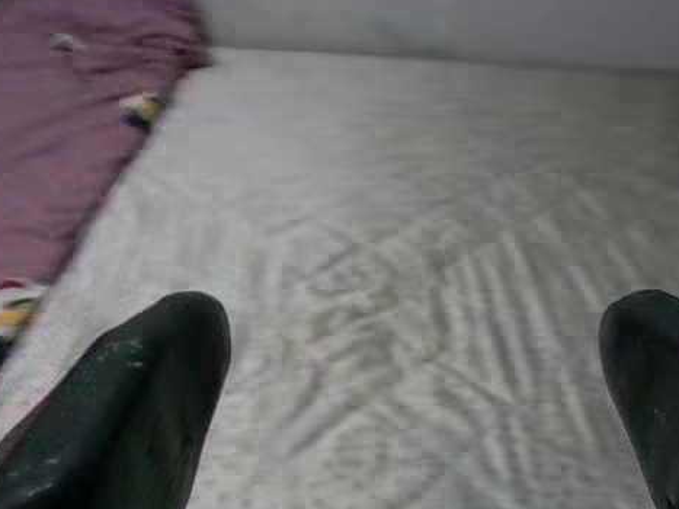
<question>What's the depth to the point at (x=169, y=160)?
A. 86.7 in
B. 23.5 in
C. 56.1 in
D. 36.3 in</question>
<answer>D. 36.3 in</answer>
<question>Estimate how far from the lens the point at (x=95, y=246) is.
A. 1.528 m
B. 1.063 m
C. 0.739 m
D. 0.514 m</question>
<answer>C. 0.739 m</answer>
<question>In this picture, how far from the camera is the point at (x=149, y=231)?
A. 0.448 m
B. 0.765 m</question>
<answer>B. 0.765 m</answer>
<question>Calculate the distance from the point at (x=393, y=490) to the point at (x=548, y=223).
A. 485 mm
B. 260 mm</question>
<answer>A. 485 mm</answer>
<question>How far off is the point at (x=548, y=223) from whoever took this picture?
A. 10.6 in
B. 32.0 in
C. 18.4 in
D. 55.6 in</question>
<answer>B. 32.0 in</answer>
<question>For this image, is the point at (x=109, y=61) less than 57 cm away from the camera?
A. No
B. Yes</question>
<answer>A. No</answer>
